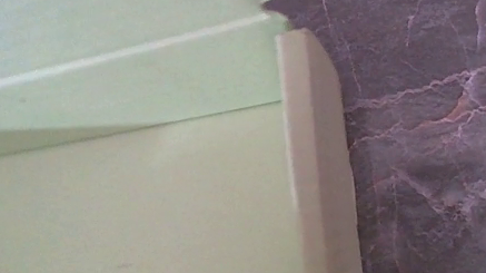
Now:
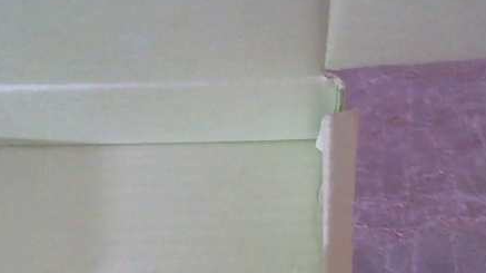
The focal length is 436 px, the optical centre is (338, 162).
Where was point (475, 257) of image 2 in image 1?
out of view
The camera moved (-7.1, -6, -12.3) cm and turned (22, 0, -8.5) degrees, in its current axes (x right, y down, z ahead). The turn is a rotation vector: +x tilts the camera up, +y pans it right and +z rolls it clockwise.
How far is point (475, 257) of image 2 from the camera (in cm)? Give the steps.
Match in image 1: out of view, so can't triangulate
Depth ~ 25.7 cm
